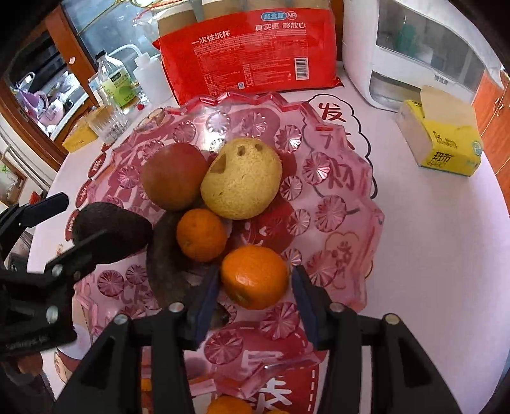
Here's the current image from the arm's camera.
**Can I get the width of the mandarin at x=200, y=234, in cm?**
4.4 cm

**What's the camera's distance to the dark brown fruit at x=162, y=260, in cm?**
14.5 cm

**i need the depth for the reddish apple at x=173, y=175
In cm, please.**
15.4 cm

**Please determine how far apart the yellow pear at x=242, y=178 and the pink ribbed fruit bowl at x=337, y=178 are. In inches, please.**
2.8 in

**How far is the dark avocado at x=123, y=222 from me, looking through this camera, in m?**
0.136 m

